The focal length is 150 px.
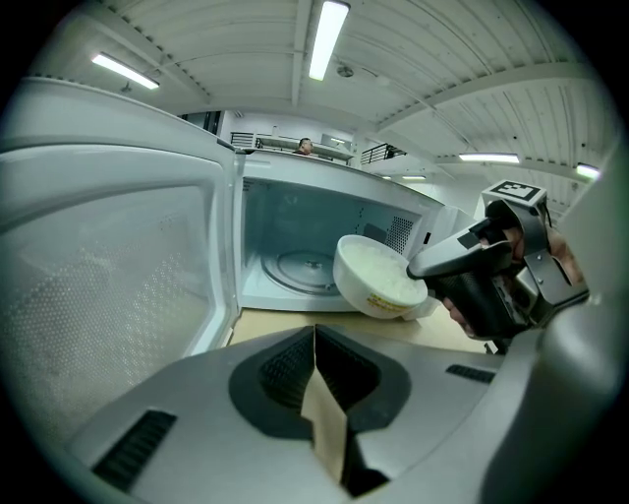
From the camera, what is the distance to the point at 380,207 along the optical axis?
348mm

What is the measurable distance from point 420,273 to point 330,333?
0.370 ft

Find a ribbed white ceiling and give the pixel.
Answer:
(197,40)

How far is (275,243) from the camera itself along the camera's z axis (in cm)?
43.9

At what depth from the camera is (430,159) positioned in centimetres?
308.1

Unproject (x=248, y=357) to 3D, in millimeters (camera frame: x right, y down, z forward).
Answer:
(-30, 49, 57)

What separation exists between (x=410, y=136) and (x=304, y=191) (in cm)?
410.6

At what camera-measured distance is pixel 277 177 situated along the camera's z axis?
16.8 centimetres

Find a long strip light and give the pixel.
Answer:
[328, 34]

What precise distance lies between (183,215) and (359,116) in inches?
160.25

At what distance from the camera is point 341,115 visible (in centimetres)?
257.1

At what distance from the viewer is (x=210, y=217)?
5.17 inches

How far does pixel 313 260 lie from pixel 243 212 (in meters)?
0.24

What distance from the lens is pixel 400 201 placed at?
20.1 cm

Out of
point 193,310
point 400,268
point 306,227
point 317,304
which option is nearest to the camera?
point 193,310

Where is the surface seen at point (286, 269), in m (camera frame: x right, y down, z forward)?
(-0.060, 0.040, 0.330)

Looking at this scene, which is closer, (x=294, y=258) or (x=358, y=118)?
(x=294, y=258)

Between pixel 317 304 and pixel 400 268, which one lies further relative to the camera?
pixel 317 304

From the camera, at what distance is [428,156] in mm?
3033
